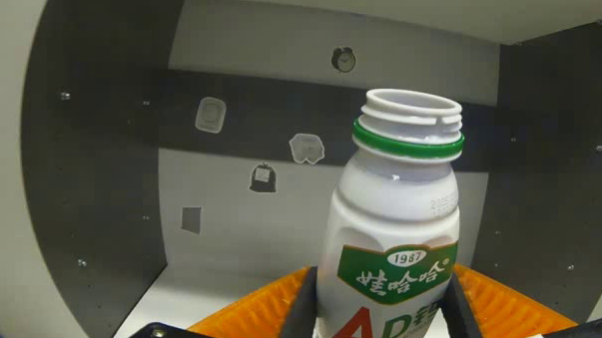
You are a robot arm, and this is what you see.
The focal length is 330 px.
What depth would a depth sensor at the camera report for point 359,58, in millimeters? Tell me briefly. I'd estimate 401 mm.
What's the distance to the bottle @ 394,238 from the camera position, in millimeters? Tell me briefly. Depth: 91 mm.
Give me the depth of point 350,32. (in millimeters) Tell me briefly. About 391 mm from the camera.
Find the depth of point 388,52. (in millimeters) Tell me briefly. 399 mm or so.
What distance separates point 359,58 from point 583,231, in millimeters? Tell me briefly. It's about 374 mm.
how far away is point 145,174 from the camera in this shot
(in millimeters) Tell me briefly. Approximately 380 mm.
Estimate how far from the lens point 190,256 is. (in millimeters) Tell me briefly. Point 190,256 sits about 461 mm away.
